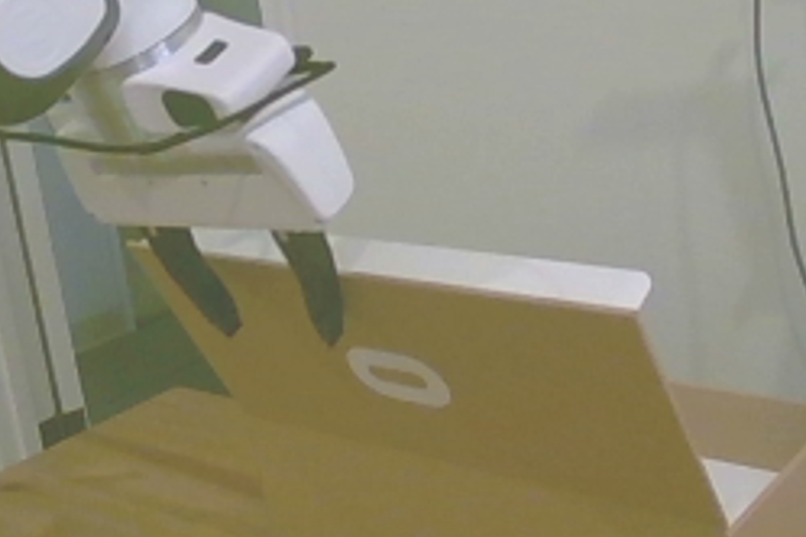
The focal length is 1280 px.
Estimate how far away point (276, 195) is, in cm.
70.9
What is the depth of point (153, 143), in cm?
71.7
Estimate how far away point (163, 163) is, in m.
0.749
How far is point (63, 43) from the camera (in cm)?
61.2
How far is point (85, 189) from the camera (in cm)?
80.4
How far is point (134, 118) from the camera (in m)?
0.692
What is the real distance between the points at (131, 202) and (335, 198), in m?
0.154
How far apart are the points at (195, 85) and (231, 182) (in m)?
0.075
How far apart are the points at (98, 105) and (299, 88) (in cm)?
10.9
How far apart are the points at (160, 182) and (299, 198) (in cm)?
10.5
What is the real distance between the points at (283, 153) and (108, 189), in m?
0.164
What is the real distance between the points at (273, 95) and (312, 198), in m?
0.060
